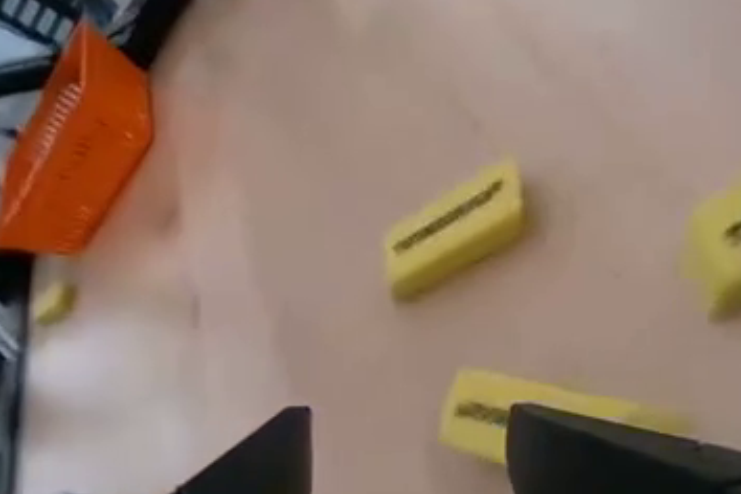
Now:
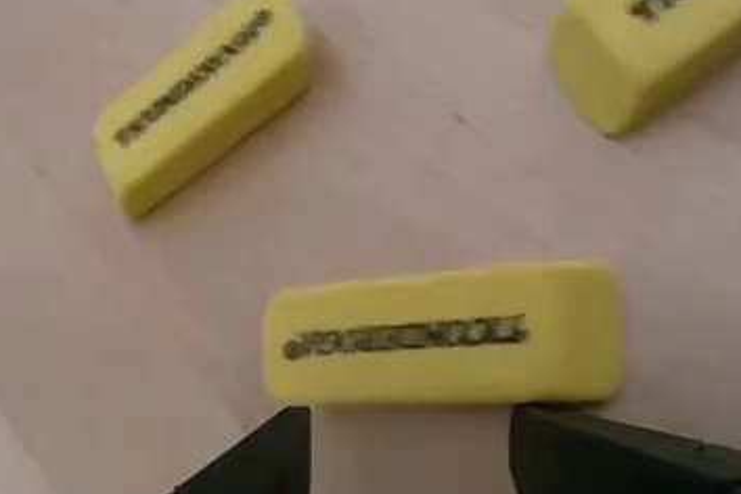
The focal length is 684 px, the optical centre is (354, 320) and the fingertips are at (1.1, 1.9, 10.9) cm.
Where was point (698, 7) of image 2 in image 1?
out of view
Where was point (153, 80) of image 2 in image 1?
[426, 213]
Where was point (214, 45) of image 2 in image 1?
[467, 196]
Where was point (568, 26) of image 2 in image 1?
[691, 230]
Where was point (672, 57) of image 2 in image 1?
out of view
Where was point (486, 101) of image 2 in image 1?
[638, 269]
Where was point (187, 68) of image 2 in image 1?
[447, 209]
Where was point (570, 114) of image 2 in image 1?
[688, 293]
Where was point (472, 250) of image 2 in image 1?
[596, 375]
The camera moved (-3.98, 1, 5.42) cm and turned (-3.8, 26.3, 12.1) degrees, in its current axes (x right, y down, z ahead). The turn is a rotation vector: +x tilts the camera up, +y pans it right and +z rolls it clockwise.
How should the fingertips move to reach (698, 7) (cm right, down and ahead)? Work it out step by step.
In image 1: out of view, so can't triangulate
Estimated depth ~ 9.7 cm
Right of the camera = (x - centre x) * depth / focal length = (698 - 354) * 9.7 / 684 = 4.9 cm
Down from the camera = (y - centre y) * depth / focal length = (7 - 320) * 9.7 / 684 = -4.4 cm
From the fingertips = (right, down, depth) - fingertips = (4.9, -4.4, 9.7) - (1.1, 1.9, 10.9) = (3.8, -6.3, -1.2) cm
Between the fingers? no
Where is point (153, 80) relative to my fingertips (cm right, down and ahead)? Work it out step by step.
In image 1: (426, 213)
Lens distortion: small
Corrected for the turn = (426, 213) rotated by (3.8, -26.3, -12.1) degrees = (70, 178)
Shift in y = 178 - 80 = 98 px
Pixels from centre = 178 - 320 = -142 px
Depth = (focal length * move down - pixels from centre * move ahead) / shift = (684 * 1 - (-142) * 5.42) / 98 = (684 - (-769.64)) / 98 = 1453.64 / 98 = 14.8 cm
Right of the camera = (x - centre x) * depth / focal length = (153 - 354) * 14.8 / 684 = -4.3 cm
Down from the camera = (y - centre y) * depth / focal length = (80 - 320) * 14.8 / 684 = -5.2 cm
From the fingertips = (right, down, depth) - fingertips = (-4.3, -5.2, 14.8) - (1.1, 1.9, 10.9) = (-5.4, -7.1, 3.9) cm
Between the fingers? no
